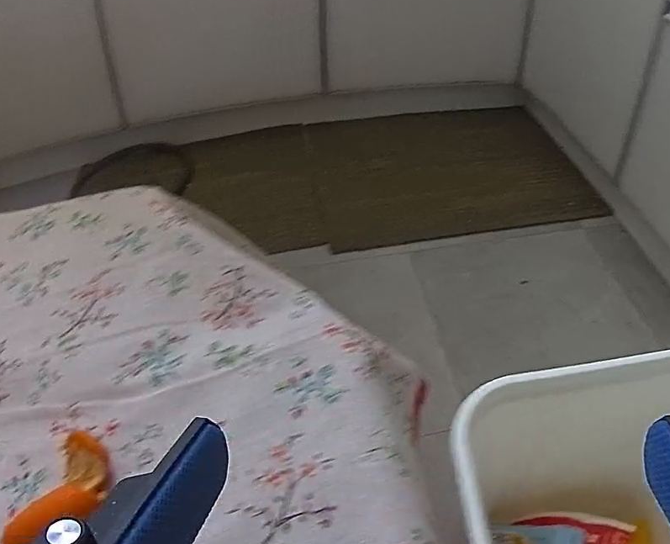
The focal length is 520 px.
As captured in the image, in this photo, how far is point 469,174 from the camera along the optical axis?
889 mm

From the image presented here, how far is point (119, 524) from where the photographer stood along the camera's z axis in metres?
0.074

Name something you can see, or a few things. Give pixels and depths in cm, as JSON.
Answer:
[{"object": "white bin", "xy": [498, 405], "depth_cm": 29.0}, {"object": "floral-clothed counter", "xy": [238, 338], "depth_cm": 34.0}]

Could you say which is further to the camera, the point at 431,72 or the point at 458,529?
the point at 431,72

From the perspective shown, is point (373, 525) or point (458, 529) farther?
point (458, 529)

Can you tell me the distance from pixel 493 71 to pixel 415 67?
165 mm

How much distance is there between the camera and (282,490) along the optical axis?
25.9 centimetres

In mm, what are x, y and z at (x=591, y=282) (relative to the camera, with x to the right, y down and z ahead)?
(371, 14, 690)

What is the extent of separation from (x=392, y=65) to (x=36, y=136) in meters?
0.737

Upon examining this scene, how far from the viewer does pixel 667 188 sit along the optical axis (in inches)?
23.00

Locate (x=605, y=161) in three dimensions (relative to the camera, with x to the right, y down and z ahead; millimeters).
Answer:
(423, -180, 729)

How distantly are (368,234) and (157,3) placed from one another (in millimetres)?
553

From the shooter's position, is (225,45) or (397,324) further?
(225,45)

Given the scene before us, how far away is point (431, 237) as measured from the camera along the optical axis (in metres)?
0.781

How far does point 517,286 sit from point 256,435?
519mm

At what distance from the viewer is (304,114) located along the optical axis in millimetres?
1009

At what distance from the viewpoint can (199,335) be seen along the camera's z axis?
34.4 cm

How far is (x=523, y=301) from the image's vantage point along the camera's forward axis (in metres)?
0.678
